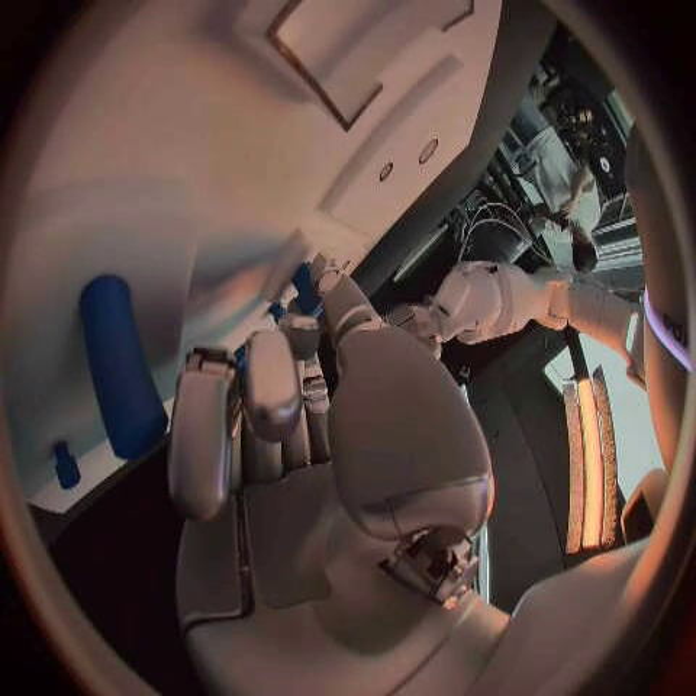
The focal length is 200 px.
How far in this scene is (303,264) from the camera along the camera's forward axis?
135 millimetres

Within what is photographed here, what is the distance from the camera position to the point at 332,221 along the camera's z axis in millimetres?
125

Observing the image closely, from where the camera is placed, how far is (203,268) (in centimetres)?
7.3

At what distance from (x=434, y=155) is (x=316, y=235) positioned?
0.124m

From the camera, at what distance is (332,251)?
0.526 ft

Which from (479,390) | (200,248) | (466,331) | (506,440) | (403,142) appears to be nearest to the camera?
(200,248)

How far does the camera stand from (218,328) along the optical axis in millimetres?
118

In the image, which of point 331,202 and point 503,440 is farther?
point 503,440

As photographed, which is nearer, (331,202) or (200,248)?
(200,248)

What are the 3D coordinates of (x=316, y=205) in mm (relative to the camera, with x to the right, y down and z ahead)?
(-14, -65, 101)

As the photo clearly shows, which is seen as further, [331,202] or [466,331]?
[466,331]

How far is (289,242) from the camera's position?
0.363 ft

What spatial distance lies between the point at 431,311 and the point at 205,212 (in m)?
0.307

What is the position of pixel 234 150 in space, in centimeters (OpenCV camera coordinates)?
(-3.4, -5.0, 4.5)

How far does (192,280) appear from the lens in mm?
72

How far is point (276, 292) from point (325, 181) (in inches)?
3.19

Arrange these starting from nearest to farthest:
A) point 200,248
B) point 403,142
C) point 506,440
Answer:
point 200,248 < point 403,142 < point 506,440

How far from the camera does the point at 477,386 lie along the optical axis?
2.321 m

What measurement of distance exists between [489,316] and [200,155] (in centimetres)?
34.4

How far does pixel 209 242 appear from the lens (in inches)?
2.58

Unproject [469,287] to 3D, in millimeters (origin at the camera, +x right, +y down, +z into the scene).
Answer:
(177, -66, 235)

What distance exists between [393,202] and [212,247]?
0.527ft

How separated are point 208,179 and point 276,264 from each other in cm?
7.3
